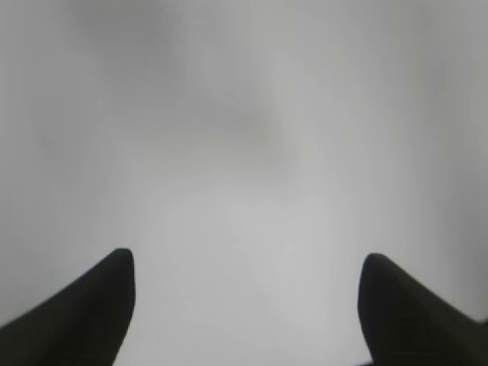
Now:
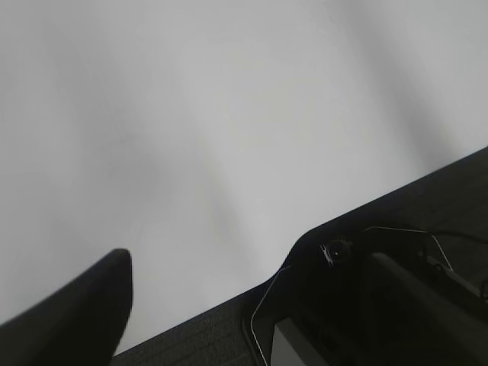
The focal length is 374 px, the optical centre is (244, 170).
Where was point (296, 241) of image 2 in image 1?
out of view
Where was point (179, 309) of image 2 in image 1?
out of view
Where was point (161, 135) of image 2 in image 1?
[134, 238]
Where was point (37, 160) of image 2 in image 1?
out of view
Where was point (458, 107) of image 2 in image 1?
out of view
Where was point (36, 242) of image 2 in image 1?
out of view
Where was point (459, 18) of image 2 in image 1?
out of view
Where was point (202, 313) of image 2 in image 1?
out of view
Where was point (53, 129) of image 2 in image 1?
out of view
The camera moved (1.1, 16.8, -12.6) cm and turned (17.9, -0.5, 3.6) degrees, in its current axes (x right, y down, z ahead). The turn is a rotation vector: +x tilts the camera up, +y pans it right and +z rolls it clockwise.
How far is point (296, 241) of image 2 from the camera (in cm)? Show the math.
Same point in image 1: out of view, so can't triangulate
Estimated depth ≈ 35.3 cm
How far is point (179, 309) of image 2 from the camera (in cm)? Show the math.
Same point in image 1: out of view, so can't triangulate
Estimated depth ≈ 33.5 cm
